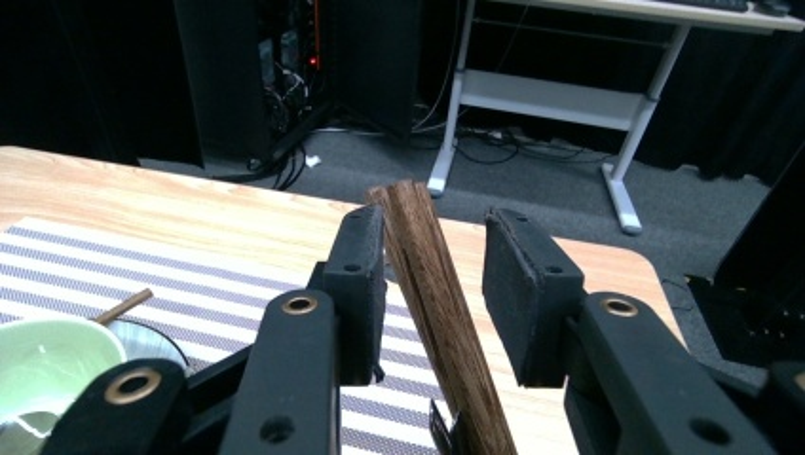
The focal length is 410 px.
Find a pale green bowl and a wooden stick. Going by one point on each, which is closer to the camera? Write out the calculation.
Pale green bowl: at (57, 351), depth ≈ 24.7 cm
Wooden stick: at (418, 251), depth ≈ 9.4 cm
Depths: 9.4 < 24.7
Closer to the camera: wooden stick
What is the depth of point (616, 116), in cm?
162.2
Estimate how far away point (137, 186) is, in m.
0.473
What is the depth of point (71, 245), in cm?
39.2
